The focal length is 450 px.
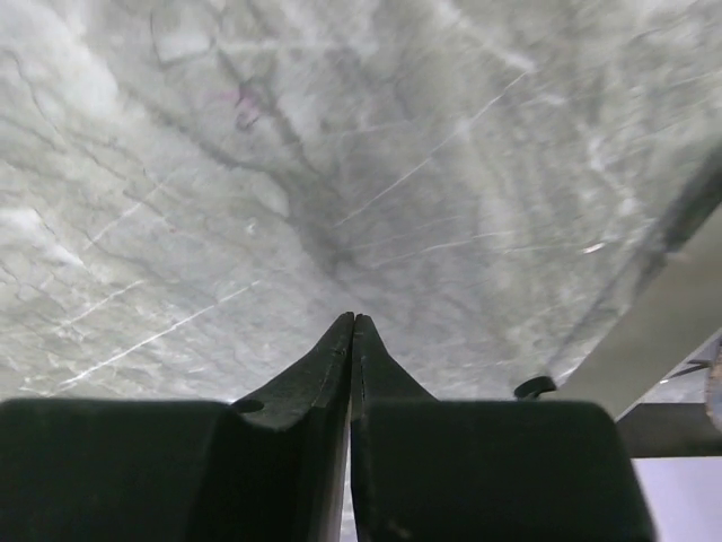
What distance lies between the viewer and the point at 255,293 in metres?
0.150

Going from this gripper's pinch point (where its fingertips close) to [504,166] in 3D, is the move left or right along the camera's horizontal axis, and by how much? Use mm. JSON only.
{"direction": "right", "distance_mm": 46}

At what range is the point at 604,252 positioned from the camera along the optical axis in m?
0.171

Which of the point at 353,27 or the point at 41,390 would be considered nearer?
the point at 353,27

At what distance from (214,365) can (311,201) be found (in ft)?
0.283

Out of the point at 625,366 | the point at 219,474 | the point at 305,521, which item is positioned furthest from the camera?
the point at 625,366

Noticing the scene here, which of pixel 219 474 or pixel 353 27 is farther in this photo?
pixel 353 27

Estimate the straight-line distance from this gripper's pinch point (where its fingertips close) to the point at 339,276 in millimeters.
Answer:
17

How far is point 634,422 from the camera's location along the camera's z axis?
22.8 cm

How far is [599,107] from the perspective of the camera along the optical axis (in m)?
0.124

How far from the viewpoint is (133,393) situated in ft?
0.582

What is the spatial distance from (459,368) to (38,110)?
0.607 ft

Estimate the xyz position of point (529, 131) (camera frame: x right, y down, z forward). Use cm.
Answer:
(4.5, -3.9, 12.5)

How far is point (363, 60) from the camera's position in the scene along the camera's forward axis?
102mm

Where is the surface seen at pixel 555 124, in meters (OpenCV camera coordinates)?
(0.053, -0.041, 0.125)

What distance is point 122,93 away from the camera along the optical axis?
97 mm

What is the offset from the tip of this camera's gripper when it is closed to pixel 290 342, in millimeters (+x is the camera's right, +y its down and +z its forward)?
(-25, 10, 24)

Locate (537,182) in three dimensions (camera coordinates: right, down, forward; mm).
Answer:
(53, -27, 139)

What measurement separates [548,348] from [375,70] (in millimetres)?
166

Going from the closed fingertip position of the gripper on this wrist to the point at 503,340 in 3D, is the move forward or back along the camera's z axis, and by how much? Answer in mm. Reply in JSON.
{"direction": "forward", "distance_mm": 54}

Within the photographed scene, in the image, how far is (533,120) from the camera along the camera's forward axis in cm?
12.3

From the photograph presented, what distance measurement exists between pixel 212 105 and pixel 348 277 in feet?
0.233

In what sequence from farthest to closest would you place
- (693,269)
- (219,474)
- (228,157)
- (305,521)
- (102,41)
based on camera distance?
(693,269)
(228,157)
(102,41)
(305,521)
(219,474)

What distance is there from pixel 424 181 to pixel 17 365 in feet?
0.499

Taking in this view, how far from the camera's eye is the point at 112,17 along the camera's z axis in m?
0.087

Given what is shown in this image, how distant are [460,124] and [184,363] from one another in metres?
0.131
